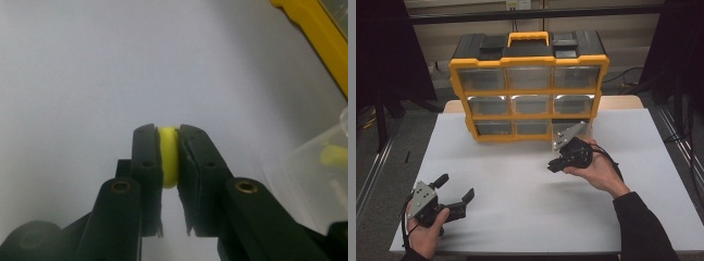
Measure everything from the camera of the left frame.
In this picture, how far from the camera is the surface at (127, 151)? 7.0 inches.
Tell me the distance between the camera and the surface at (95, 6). 8.9 inches.
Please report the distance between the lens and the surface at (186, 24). 8.9 inches.
